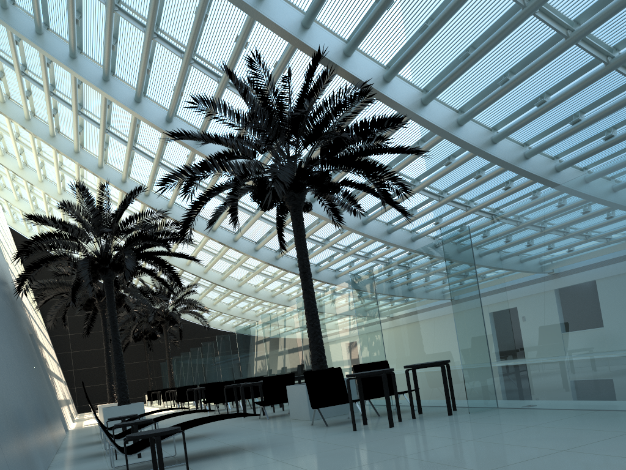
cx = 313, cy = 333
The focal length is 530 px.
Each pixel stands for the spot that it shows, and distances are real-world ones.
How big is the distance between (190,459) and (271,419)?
13.8 ft

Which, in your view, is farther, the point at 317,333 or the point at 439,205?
the point at 439,205

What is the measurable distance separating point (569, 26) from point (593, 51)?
0.66 m

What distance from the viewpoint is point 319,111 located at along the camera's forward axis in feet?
33.6

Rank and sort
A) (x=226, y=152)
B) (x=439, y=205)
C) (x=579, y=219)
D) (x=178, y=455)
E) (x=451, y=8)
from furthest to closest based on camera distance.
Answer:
(x=439, y=205) > (x=226, y=152) > (x=451, y=8) > (x=178, y=455) > (x=579, y=219)

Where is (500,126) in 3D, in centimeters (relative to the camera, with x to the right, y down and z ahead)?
(420, -464, 1194)

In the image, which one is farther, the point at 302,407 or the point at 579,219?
the point at 302,407

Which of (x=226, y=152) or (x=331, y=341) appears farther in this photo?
(x=331, y=341)

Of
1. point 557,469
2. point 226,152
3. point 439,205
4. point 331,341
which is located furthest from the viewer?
point 439,205

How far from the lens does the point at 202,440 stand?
344 inches

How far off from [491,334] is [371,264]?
49.9 feet

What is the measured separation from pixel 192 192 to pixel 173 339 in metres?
25.9

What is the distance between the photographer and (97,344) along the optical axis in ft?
122

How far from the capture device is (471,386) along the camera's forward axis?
7429mm

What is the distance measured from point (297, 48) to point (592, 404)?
27.9 feet

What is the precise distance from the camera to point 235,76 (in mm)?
9356

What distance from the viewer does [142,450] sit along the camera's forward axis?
622 centimetres

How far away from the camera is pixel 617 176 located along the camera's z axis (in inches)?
220

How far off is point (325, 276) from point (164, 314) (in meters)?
9.34

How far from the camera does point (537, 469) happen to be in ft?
12.5

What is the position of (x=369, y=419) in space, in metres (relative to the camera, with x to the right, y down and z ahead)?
(0.89, 1.35, 8.42)

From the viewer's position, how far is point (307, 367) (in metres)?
12.6

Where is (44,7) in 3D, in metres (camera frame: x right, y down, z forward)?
(-6.88, -8.39, 13.67)
